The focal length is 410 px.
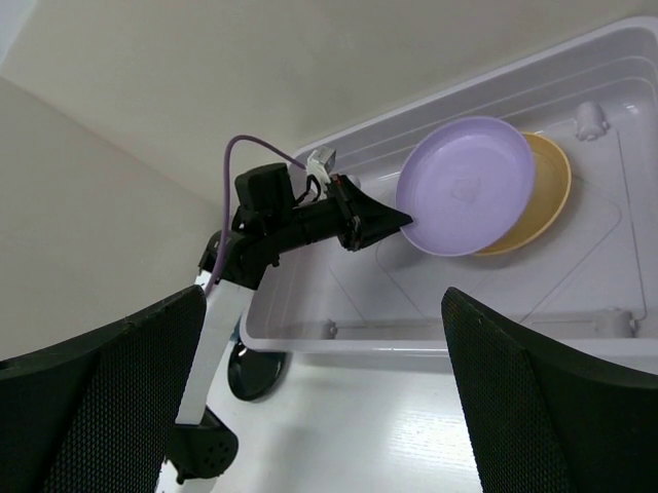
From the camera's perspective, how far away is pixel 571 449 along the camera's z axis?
6.7 centimetres

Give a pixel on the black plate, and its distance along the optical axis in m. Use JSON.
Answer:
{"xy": [255, 373], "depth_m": 0.733}

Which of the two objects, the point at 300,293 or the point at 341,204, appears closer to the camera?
the point at 341,204

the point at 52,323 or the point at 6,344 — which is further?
the point at 52,323

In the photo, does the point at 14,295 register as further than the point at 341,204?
Yes

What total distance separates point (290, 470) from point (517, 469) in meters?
0.607

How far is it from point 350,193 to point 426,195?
0.119m

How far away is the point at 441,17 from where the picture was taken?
504 mm

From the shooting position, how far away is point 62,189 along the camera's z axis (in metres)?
0.791

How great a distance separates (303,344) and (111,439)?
1.555ft

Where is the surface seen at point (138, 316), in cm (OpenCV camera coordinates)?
(-5.5, 2.0, 11.0)

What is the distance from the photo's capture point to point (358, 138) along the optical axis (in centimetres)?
70.8

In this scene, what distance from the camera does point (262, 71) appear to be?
2.074ft

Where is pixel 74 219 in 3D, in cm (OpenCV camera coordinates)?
(-52.8, -4.9, 80.0)

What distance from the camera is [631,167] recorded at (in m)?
0.486

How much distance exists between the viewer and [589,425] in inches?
2.42

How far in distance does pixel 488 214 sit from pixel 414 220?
10.9 cm

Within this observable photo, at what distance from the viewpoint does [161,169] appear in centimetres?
94.8
